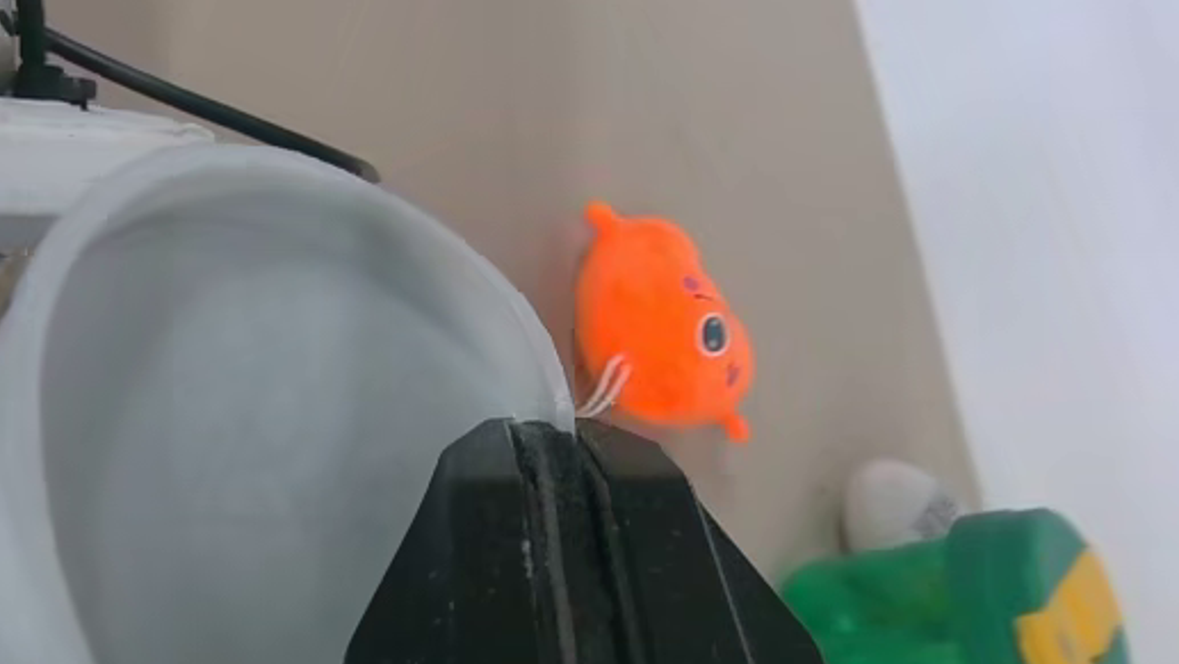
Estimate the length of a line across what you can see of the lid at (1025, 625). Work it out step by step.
Real size ≈ 5.9 cm
Opposite edges: (958, 636), (1118, 611)
Size in the image = √((1118 − 958)² + (636 − 611)²) = 162 px
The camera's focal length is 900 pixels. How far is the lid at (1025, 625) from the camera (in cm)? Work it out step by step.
Depth = focal length × real size / size in the image = 900 × 5.9 / 162 = 32.8 cm
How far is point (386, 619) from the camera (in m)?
0.066
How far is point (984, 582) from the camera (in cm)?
31.4
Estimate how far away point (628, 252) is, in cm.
34.5
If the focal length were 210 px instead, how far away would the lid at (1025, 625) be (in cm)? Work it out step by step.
Depth = focal length × real size / size in the image = 210 × 5.9 / 162 = 7.6 cm
